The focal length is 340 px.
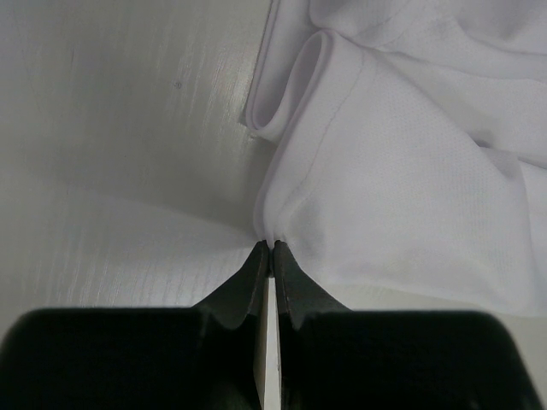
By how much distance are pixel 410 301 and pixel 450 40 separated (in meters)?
0.138

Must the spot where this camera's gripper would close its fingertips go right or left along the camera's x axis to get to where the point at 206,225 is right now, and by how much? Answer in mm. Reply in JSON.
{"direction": "left", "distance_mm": 28}

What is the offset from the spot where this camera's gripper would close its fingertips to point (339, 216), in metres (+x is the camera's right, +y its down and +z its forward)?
(0.031, -0.014, 0.002)

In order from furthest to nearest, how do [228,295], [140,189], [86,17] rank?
1. [140,189]
2. [86,17]
3. [228,295]

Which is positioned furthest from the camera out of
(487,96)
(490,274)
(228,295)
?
(490,274)

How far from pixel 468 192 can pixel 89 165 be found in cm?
16.1

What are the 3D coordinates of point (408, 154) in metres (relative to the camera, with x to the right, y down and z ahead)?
(0.056, -0.024, 0.141)

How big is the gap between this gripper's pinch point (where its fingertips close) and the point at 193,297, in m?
0.045

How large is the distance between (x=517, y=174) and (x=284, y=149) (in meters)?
0.110

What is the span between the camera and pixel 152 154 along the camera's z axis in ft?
0.421

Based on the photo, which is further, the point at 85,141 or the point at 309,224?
the point at 309,224

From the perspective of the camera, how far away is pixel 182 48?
11.7 centimetres

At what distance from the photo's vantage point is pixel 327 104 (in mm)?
120

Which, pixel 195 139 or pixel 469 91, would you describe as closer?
pixel 195 139

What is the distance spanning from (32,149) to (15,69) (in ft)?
0.086

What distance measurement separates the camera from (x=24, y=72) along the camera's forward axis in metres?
0.109

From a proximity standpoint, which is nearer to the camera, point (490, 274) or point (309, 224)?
point (309, 224)

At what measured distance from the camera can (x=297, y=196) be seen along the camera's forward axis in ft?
0.454

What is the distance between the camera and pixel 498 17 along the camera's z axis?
122 millimetres

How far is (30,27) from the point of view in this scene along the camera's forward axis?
0.105 meters

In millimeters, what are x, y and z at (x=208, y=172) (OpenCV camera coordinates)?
(-27, -15, 136)

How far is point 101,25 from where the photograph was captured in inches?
4.29

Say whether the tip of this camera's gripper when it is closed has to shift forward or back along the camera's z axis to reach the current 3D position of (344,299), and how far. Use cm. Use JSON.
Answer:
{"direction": "forward", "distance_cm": 3.3}

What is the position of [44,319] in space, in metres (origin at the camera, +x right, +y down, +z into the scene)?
(-0.023, 0.011, 0.033)

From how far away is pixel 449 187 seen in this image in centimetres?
15.1

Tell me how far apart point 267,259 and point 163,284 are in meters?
0.059

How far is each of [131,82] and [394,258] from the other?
0.146 meters
